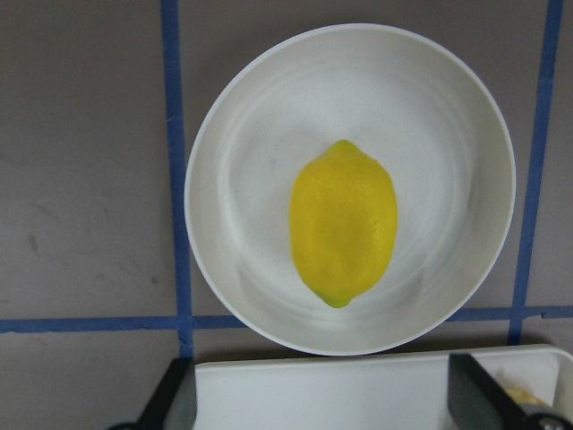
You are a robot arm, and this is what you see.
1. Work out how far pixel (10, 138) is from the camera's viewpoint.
25.1 cm from the camera.
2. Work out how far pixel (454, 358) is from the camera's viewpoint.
14.0 cm from the camera.
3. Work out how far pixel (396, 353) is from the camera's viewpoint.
30.3 cm from the camera.
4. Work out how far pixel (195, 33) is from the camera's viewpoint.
24.6 cm from the camera.
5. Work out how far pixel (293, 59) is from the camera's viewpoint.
23.8 cm from the camera.
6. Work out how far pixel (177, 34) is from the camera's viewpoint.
24.5 cm from the camera.
